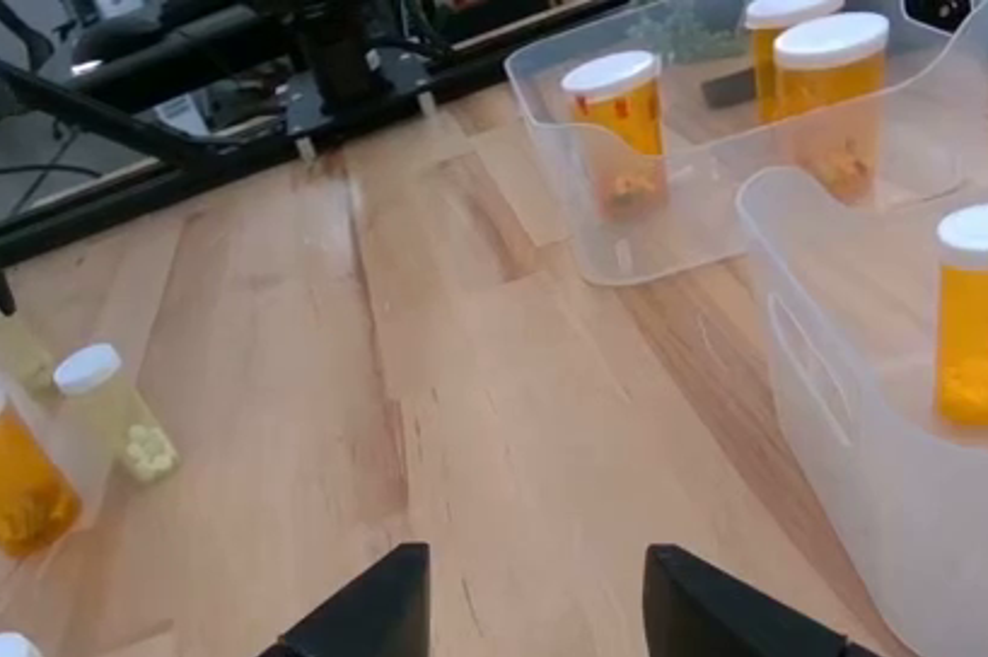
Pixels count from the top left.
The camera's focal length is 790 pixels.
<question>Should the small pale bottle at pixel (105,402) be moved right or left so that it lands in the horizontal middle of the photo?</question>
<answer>Right</answer>
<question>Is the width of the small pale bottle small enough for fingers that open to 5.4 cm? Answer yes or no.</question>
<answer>Yes</answer>
